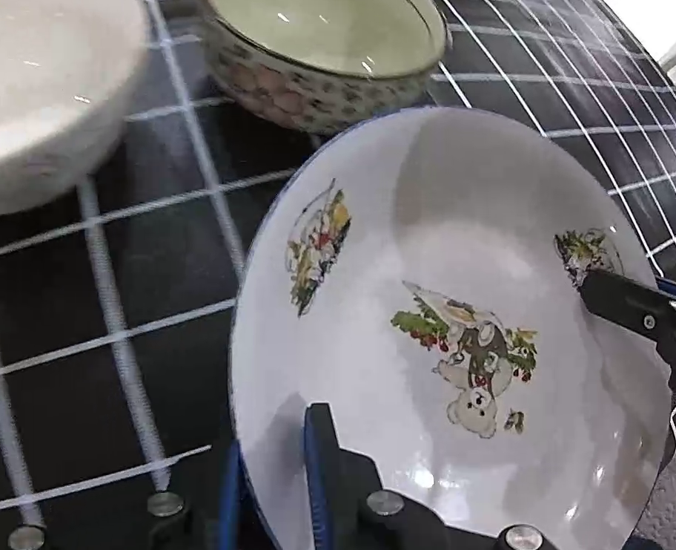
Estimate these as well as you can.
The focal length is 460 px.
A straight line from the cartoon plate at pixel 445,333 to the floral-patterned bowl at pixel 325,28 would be 0.16 m long.
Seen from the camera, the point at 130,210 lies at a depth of 0.16 m.
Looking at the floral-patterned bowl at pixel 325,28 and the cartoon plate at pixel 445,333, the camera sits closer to the cartoon plate.
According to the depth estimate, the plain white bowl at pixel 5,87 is 0.15 m from the camera.
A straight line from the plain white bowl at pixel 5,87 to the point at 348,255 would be 0.17 m long.
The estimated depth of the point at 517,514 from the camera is 0.14 m.
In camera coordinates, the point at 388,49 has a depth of 0.20 m.
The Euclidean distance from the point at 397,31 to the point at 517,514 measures 0.21 m.
